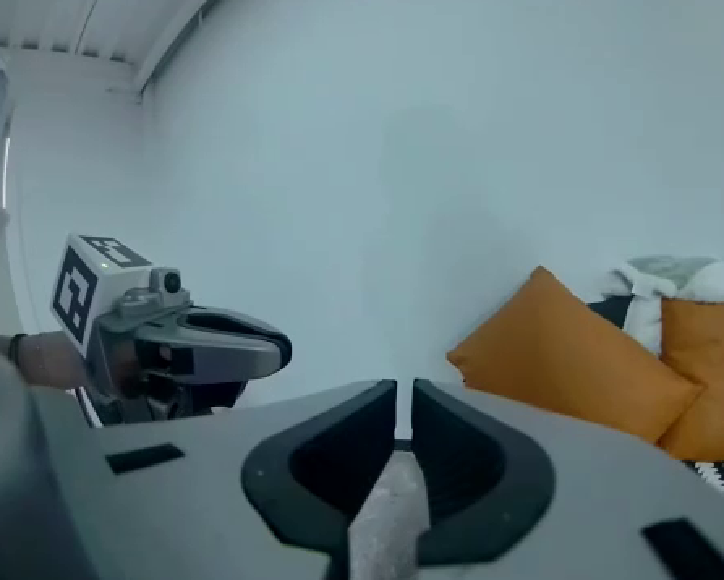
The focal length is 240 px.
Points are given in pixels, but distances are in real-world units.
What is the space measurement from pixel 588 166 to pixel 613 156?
0.283 ft

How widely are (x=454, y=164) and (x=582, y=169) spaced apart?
38.2 cm

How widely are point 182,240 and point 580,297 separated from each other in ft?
6.570

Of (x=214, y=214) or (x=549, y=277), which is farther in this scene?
(x=214, y=214)

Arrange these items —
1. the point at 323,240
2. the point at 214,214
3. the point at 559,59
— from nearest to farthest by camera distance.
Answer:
the point at 559,59 < the point at 323,240 < the point at 214,214

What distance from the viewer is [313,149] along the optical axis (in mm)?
823

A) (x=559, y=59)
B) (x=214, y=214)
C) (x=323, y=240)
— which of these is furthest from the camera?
(x=214, y=214)

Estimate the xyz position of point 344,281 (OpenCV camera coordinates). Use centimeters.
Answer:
(-6.7, -3.2, 92.0)

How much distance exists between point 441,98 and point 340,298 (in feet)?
2.546

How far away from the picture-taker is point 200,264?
134.7 cm

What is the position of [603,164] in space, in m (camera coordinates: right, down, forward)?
(0.662, -0.343, 0.424)

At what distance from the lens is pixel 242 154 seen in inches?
39.11

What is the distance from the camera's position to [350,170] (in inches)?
30.78

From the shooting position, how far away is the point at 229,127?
3.271 feet

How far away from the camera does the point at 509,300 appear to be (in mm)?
638

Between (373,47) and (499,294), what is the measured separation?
94.7 centimetres

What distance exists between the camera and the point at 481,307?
72.8cm

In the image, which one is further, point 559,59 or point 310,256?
point 310,256

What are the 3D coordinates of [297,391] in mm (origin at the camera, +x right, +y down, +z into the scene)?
(-345, 527, 1266)

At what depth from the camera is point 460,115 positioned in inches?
22.52

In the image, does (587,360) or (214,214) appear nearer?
(587,360)

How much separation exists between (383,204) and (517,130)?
1.558 feet

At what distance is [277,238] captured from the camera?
101.3 centimetres
